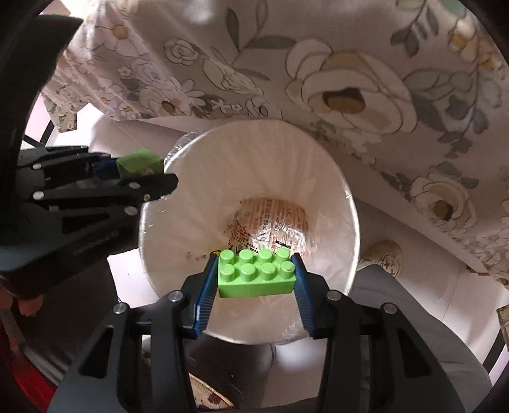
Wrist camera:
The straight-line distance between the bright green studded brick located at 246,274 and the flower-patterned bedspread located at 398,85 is 5.0 inches.
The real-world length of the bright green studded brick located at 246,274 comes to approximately 1.6 inches.
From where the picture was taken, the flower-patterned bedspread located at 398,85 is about 2.4 inches away.
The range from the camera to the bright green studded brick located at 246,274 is 3.8 inches.
